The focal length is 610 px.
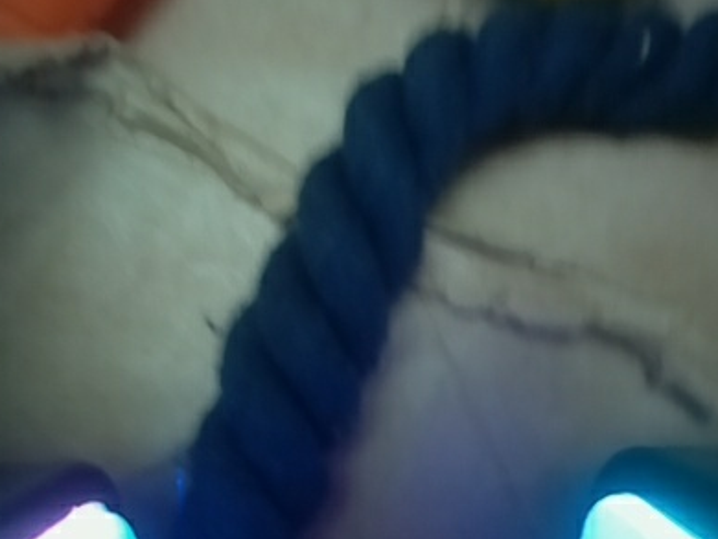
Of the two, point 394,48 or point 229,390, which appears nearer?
point 229,390

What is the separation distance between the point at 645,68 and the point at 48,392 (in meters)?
0.09

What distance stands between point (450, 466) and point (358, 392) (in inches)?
0.72

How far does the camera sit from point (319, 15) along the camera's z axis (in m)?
0.09

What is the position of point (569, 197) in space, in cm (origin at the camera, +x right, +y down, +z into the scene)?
(3.0, -1.0, 8.8)

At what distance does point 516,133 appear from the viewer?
8.8cm

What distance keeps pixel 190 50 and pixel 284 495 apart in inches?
2.53

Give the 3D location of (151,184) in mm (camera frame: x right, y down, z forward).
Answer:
(-29, -12, 84)

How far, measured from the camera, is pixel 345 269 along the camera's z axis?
0.232ft

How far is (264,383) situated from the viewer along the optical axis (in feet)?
0.23

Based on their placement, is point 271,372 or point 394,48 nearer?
point 271,372

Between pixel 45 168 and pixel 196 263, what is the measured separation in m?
0.03

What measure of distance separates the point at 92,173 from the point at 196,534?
50 millimetres

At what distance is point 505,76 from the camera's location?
0.08m

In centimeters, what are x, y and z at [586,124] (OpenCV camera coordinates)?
(3.3, -2.1, 8.8)

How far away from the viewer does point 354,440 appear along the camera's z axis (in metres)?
0.08

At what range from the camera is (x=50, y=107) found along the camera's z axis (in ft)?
0.27

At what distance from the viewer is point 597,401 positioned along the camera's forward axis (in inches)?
3.22

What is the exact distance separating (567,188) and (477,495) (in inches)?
1.77

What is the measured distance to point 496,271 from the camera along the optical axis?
0.275 feet
